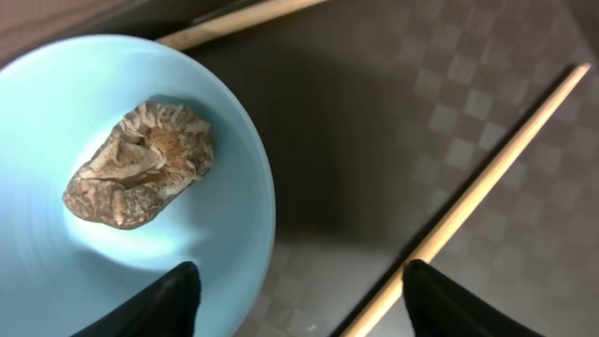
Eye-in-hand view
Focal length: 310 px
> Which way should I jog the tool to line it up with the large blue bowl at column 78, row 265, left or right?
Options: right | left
left
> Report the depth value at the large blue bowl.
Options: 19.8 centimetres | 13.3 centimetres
13.3 centimetres
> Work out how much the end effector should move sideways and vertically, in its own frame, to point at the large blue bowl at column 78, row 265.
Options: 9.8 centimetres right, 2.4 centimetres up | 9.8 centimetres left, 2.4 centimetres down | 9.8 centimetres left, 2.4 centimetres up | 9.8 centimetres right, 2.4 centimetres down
9.8 centimetres left, 2.4 centimetres down
